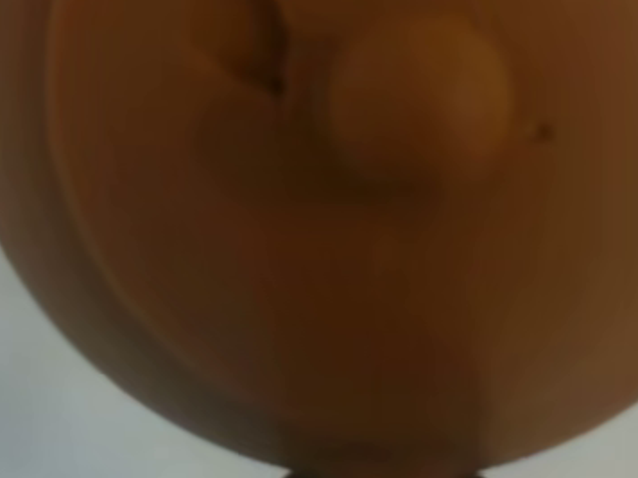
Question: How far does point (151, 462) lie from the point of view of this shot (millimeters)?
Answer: Approximately 226 millimeters

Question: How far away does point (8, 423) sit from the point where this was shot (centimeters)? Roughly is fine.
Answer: Approximately 22 centimeters

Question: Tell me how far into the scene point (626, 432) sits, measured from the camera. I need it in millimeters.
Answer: Approximately 236 millimeters

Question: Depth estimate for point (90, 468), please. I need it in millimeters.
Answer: Approximately 227 millimeters

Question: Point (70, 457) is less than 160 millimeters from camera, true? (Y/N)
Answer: N

